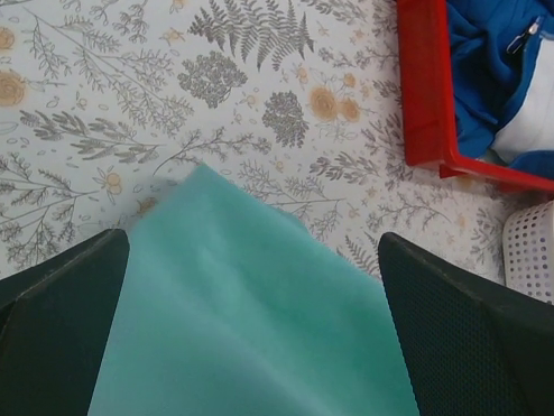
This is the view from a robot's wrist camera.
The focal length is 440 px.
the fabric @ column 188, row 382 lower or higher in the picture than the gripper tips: lower
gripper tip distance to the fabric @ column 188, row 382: 20.5 cm
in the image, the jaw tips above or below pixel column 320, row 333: above
